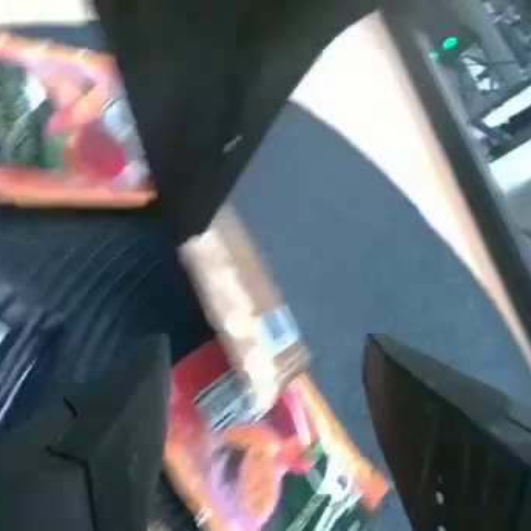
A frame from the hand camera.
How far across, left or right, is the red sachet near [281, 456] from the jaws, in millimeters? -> 12 mm to the right
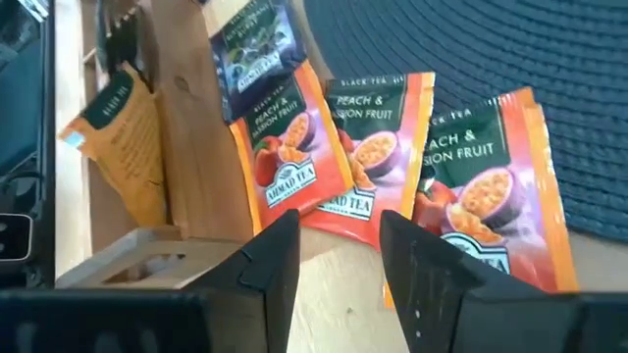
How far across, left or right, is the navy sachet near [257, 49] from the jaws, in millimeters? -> 45 mm to the left
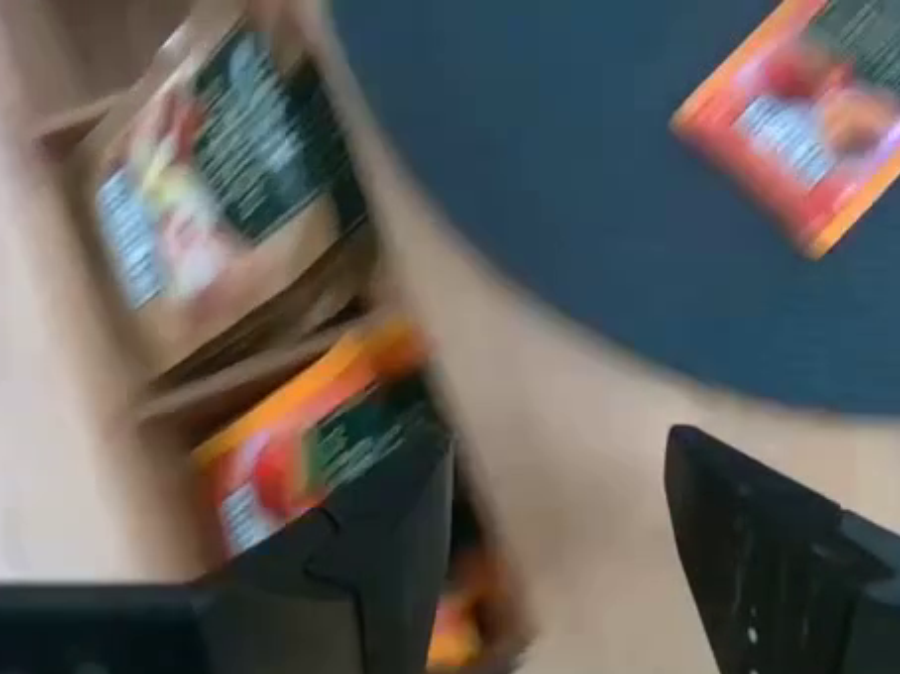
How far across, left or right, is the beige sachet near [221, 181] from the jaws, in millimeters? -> 74 mm to the left
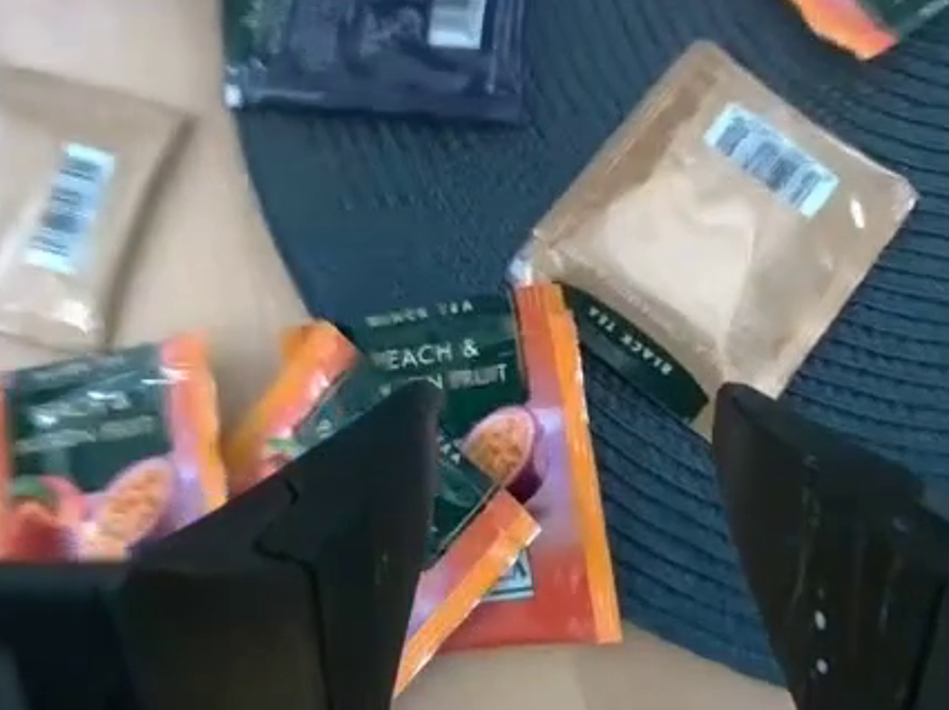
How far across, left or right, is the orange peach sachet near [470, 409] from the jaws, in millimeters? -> 20 mm to the left
